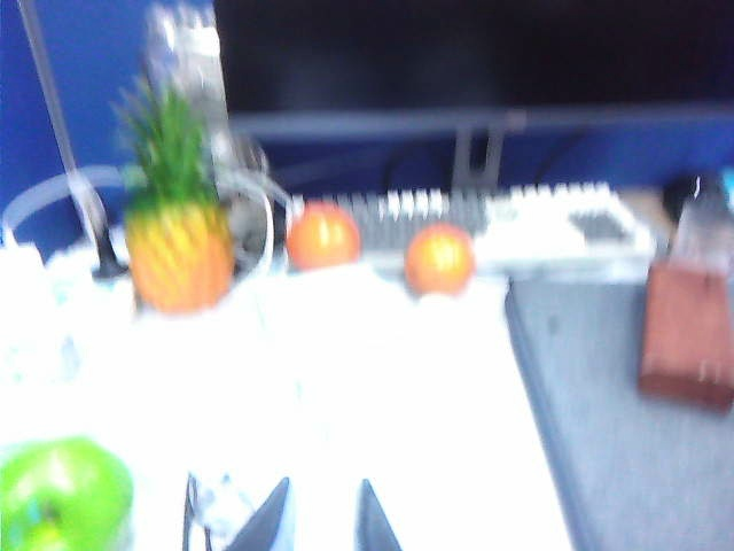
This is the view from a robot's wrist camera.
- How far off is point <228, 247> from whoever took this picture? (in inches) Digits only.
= 20.9
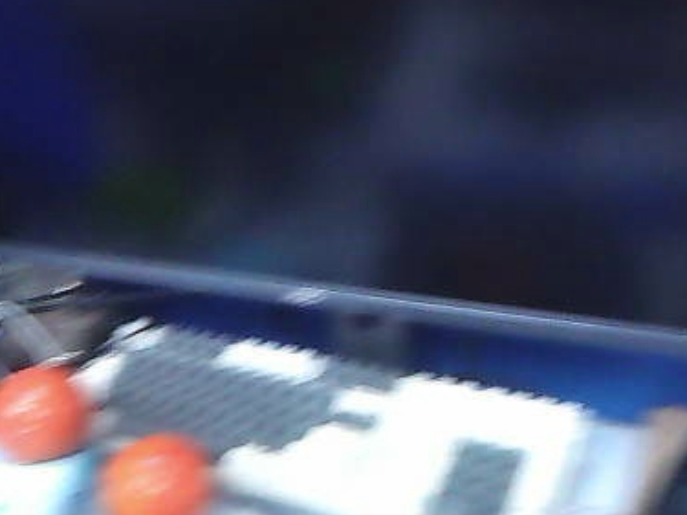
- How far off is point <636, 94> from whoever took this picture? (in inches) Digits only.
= 16.3
